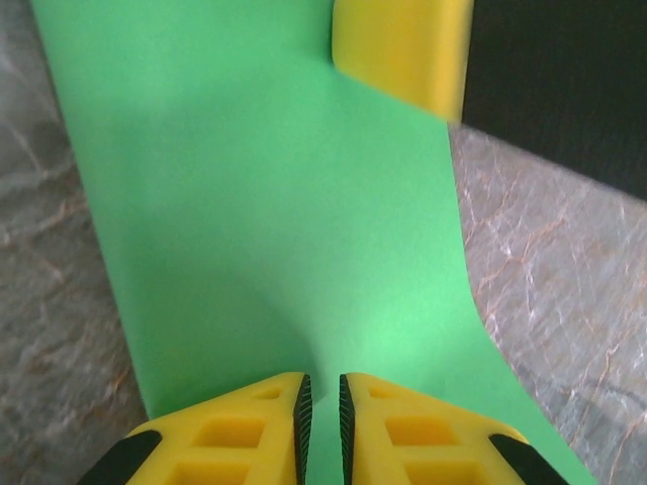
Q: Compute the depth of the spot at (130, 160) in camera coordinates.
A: ~66 mm
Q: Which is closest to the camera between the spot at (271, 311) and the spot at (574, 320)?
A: the spot at (271, 311)
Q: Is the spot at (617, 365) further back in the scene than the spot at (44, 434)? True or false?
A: true
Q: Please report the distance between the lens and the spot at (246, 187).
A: ~77 mm
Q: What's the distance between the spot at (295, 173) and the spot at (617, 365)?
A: ~210 mm
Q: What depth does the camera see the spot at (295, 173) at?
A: ~83 mm
